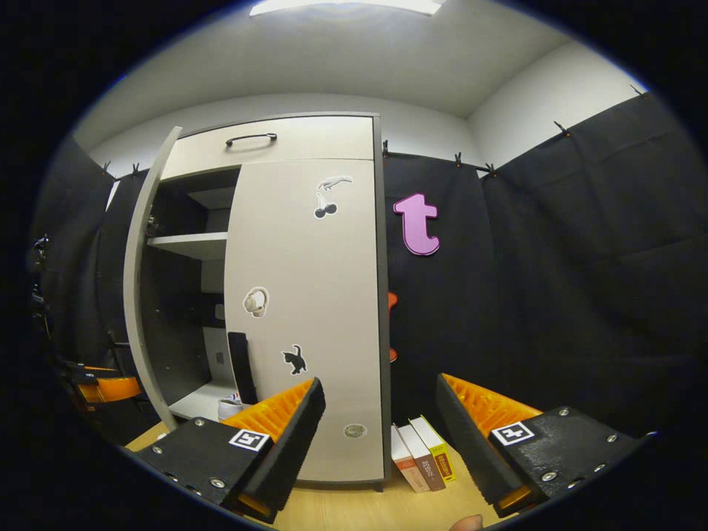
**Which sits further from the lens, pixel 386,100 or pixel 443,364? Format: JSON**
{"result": "pixel 386,100"}

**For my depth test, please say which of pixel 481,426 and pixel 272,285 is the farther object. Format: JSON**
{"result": "pixel 272,285"}

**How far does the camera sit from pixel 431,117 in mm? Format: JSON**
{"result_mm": 1782}

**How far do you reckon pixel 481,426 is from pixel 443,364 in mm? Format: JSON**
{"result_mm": 879}

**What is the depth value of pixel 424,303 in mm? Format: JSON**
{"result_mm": 845}

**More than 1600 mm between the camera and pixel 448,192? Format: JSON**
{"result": false}

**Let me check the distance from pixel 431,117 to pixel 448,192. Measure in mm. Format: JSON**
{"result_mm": 1534}

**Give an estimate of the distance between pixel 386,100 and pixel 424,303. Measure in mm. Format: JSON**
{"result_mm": 2161}

